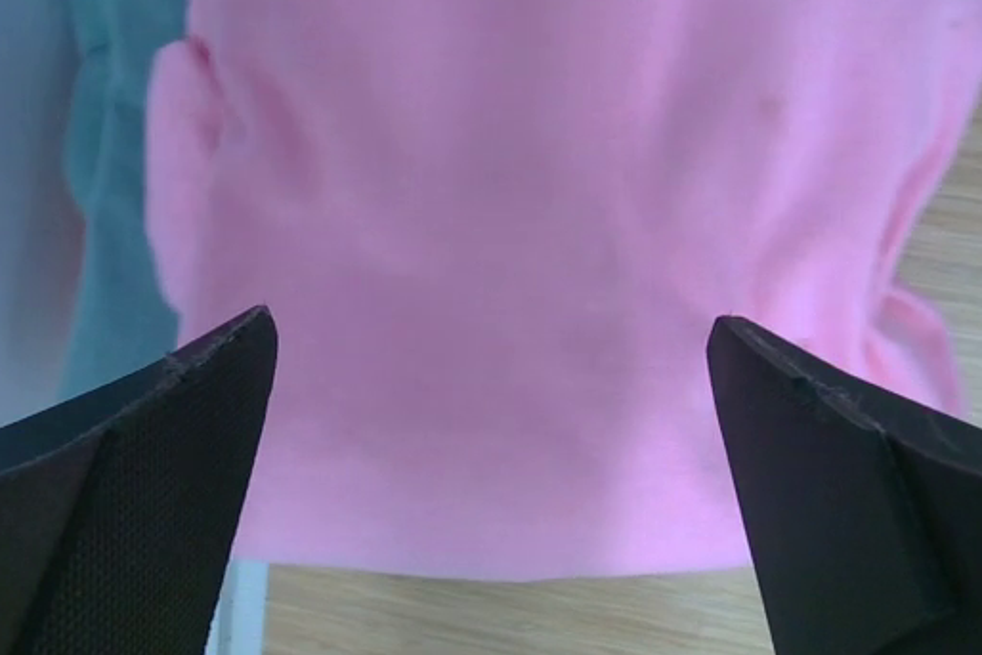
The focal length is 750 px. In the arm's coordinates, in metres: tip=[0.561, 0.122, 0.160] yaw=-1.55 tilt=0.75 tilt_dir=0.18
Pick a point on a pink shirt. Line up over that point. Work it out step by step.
Pink shirt: at (553, 212)
Where the gripper would land: (530, 277)
Gap right in the image ≈ 0.006 m
Gap up in the image ≈ 0.018 m
Image right, in the arm's axes = (cos(yaw), sin(yaw)) = (cos(-1.55), sin(-1.55)) = (0.021, -1.000)
Image up, in the arm's axes = (-sin(yaw), cos(yaw)) = (1.000, 0.021)
Move = gap right × image right + gap up × image up = 0.006 × (0.021, -1.000) + 0.018 × (1.000, 0.021) = (0.018, -0.006) m
New position = tip + move = (0.561, 0.122) + (0.018, -0.006) = (0.579, 0.116) m
Length of the move = √(0.018² + (-0.006)²) = 0.019 m
Lined up to begin with (within 0.02 m)? 0.019 < 0.02, so yes
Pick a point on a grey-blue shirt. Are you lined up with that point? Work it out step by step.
Grey-blue shirt: at (104, 117)
Where the gripper would land: (530, 277)
Gap right in the image ≈ -0.141 m
Gap up in the image ≈ 0.044 m
Image right, in the arm's axes = (cos(yaw), sin(yaw)) = (cos(-1.55), sin(-1.55)) = (0.021, -1.000)
Image up, in the arm's axes = (-sin(yaw), cos(yaw)) = (1.000, 0.021)
Move = gap right × image right + gap up × image up = -0.141 × (0.021, -1.000) + 0.044 × (1.000, 0.021) = (0.041, 0.142) m
New position = tip + move = (0.561, 0.122) + (0.041, 0.142) = (0.602, 0.264) m
Length of the move = √(0.041² + 0.142²) = 0.148 m
Lined up (within 0.02 m)? 0.148 ≥ 0.02, so no
